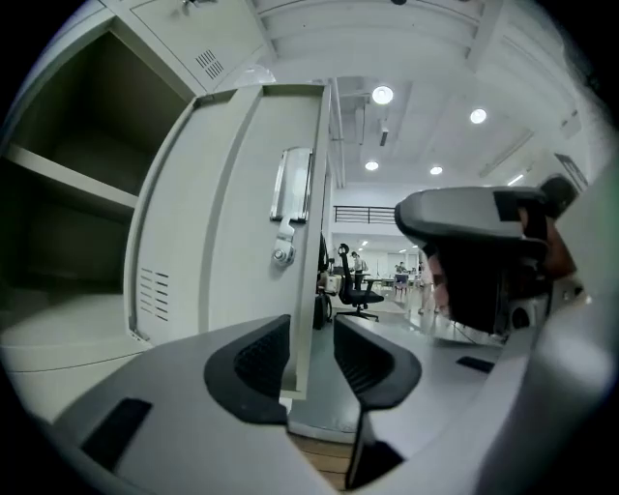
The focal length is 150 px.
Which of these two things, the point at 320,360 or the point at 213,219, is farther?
the point at 320,360

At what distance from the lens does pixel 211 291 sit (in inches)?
5.43

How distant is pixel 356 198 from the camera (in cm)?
581.7

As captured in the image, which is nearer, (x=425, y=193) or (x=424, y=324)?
(x=425, y=193)

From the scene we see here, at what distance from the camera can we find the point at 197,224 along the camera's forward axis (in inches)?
5.70

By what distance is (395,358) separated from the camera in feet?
0.166

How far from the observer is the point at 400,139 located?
3.662 metres

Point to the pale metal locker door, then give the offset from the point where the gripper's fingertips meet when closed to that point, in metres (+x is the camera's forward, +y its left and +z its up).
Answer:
(237, 208), offset (0.038, 0.090, 0.096)

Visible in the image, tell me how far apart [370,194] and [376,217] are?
97.9 centimetres

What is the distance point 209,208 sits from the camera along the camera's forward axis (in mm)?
147

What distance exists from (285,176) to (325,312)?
1.926m

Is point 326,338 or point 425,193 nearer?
point 425,193

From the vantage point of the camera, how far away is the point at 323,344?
4.420ft

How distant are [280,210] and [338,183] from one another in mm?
6541

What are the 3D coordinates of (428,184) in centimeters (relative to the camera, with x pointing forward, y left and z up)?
(463.8, -465.8, 252.1)

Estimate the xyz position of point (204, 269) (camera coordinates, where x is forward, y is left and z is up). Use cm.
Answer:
(14.1, 11.9, -2.4)

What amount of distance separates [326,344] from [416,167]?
21.585 feet

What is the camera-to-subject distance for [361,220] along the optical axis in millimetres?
5765
